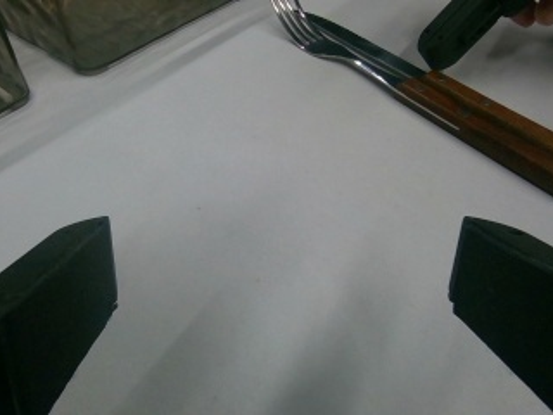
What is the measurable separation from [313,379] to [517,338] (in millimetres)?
67

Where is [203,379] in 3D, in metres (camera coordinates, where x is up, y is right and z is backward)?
(-0.055, -0.023, -0.117)

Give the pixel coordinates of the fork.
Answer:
(341,52)

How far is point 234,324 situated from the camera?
0.129 m

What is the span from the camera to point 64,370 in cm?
6.7

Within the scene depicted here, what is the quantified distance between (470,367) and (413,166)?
0.312 ft

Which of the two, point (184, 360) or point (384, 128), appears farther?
point (384, 128)

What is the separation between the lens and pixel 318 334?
13.2cm

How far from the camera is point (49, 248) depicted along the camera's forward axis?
0.232 feet

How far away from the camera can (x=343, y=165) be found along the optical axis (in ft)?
0.607

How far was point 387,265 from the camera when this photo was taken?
15.4 centimetres

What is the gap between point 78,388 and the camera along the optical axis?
4.31 inches

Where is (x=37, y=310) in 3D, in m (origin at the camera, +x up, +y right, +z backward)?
(-0.017, -0.040, -0.059)

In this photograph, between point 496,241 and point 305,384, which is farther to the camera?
point 305,384

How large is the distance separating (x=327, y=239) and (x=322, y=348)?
45mm

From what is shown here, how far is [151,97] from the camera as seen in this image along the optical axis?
0.196 meters

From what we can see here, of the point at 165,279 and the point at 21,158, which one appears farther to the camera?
the point at 21,158

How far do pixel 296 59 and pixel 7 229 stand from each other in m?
0.184
